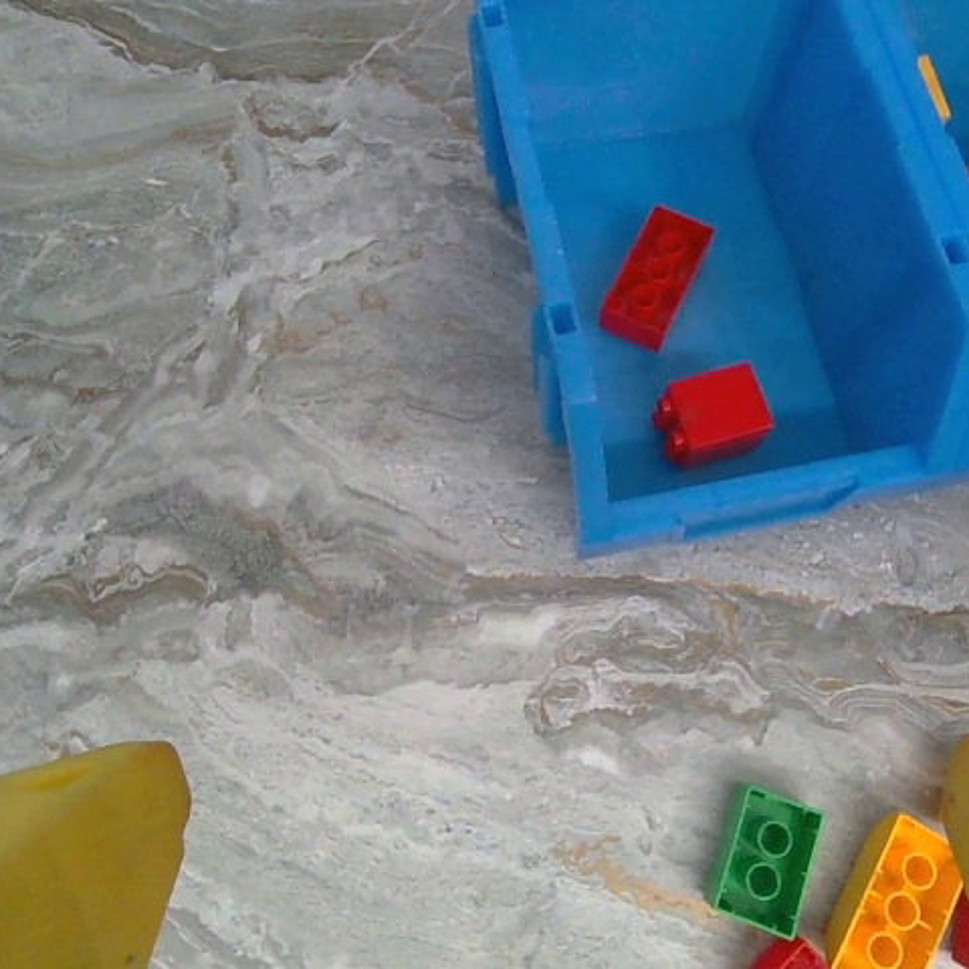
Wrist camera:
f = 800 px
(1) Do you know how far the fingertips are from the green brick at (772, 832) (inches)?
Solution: Something like 10.0 inches.
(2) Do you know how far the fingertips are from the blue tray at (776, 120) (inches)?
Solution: Something like 14.8 inches.
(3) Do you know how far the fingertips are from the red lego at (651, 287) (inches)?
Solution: Something like 12.2 inches.
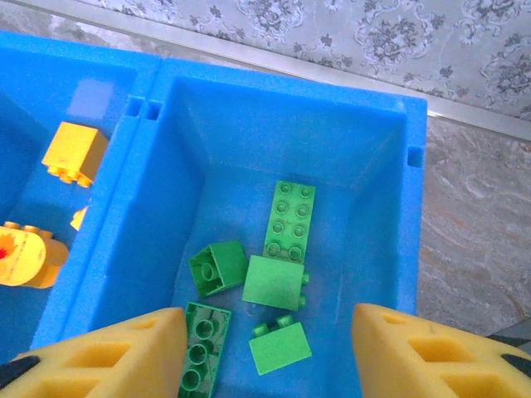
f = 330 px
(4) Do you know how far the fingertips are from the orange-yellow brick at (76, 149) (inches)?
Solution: Something like 9.1 inches.
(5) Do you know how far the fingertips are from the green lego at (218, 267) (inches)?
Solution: Something like 5.3 inches.
